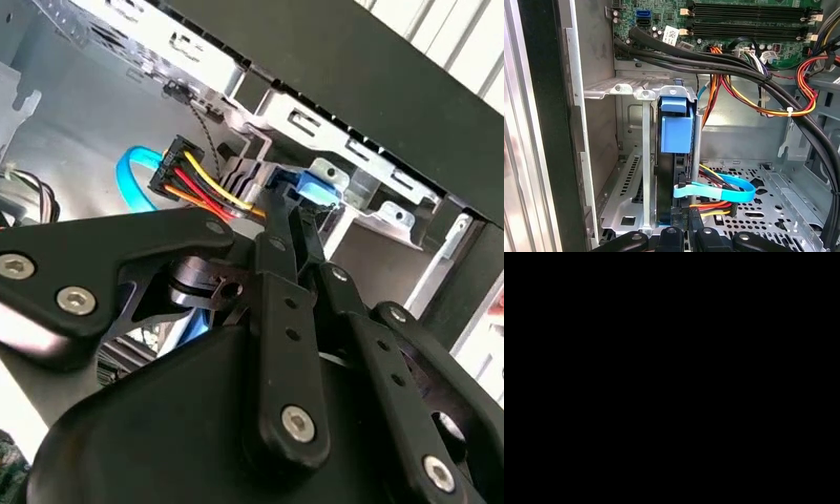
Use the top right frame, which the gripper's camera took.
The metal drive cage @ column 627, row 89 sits 135 millimetres from the camera.
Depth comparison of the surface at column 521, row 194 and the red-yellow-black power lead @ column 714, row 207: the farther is the surface at column 521, row 194.
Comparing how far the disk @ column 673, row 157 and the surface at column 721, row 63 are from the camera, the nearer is the disk @ column 673, row 157.
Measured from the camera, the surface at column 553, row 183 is 140 millimetres away.
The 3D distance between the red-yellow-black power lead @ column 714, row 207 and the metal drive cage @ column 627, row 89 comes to 113 millimetres.
